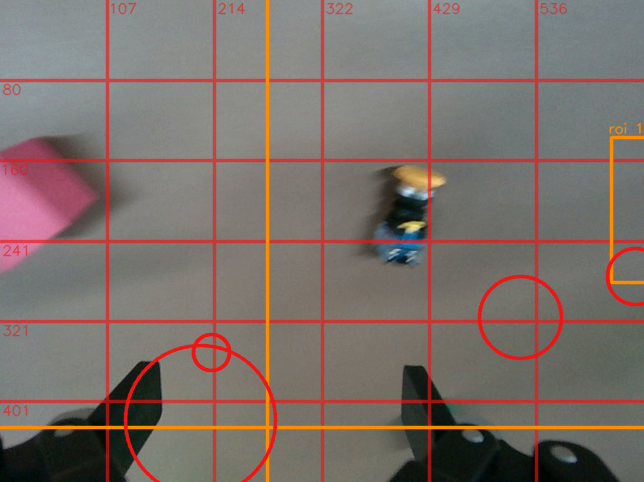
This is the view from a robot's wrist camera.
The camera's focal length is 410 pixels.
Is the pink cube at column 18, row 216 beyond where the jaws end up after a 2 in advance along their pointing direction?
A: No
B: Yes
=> B
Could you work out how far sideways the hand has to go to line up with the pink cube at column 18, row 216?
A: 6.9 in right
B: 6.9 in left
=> B
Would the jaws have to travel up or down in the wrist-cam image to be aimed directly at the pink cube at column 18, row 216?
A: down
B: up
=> B
